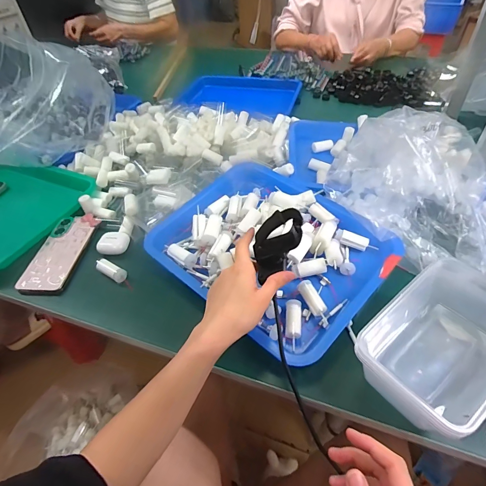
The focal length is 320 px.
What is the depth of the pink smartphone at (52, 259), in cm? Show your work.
Opposite edges: (89, 214), (34, 294)
Physical size across the line of sight ≈ 16.4 cm
Size in pixels = √((89 - 34)² + (294 - 214)²) = 97 px
Distance from the camera = focal length × physical size / size in pixels = 320 × 16.4 / 97 = 54.1 cm
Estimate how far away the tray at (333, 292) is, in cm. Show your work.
Opposite edges: (203, 189), (356, 314)
Physical size across the line of sight ≈ 30.4 cm
Size in pixels = √((356 - 203)² + (314 - 189)²) = 198 px
Distance from the camera = focal length × physical size / size in pixels = 320 × 30.4 / 198 = 49.1 cm
